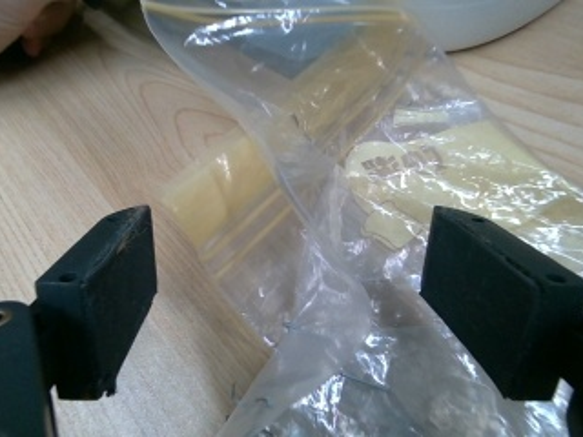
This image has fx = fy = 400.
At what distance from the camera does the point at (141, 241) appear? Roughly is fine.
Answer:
0.09 m.
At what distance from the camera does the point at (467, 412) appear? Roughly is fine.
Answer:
0.10 m.
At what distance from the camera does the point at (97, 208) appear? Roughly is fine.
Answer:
0.14 m.
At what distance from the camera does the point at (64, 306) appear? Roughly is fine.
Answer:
0.06 m.
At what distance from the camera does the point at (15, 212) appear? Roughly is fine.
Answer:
0.15 m.
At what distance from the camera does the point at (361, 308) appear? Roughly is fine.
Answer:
0.11 m.
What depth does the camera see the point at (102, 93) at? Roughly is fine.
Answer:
0.18 m.
